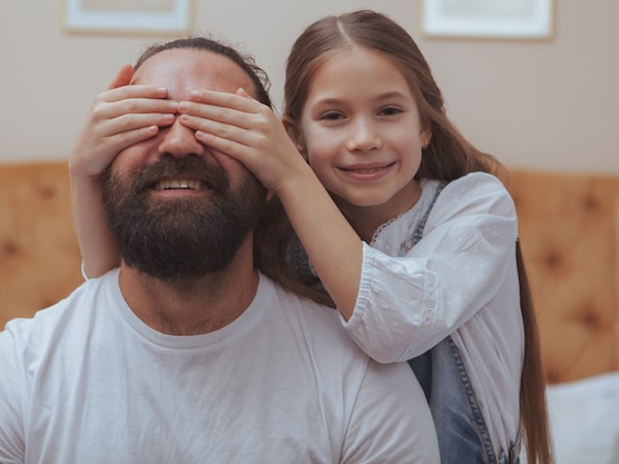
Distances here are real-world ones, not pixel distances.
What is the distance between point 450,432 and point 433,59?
4.75 ft

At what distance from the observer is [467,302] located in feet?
3.93

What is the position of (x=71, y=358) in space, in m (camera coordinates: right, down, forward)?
(-0.35, 0.19, 1.21)

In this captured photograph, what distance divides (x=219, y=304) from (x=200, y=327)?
1.8 inches

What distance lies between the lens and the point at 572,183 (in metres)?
2.40

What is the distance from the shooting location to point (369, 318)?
1119mm

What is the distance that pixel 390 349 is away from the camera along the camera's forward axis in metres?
1.15

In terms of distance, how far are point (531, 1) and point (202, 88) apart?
1.58m

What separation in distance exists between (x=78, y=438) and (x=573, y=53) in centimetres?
192

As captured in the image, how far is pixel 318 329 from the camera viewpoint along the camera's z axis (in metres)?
1.27

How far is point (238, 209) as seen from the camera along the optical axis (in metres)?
1.18

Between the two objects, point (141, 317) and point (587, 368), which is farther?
point (587, 368)

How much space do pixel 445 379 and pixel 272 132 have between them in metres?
0.48

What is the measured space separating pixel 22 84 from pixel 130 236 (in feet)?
5.22

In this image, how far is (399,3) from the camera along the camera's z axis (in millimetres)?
2445

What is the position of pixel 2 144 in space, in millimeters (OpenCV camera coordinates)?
(-951, -273, 2534)

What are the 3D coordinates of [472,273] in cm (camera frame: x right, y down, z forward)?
(25, 6, 123)

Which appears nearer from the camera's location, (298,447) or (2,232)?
(298,447)

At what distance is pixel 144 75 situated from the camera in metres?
1.24

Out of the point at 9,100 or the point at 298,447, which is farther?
the point at 9,100

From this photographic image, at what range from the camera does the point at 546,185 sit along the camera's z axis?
7.87ft
